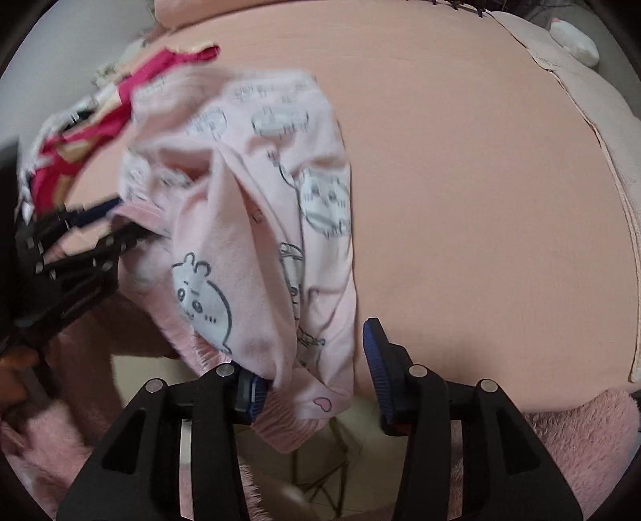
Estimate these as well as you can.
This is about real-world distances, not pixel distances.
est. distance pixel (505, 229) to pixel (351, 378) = 0.134 m
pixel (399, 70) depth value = 0.182 m
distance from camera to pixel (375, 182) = 0.149 m
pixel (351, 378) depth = 0.120 m
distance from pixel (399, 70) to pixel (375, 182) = 0.152 m
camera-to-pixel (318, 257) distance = 0.134 m
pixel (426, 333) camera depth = 0.115 m
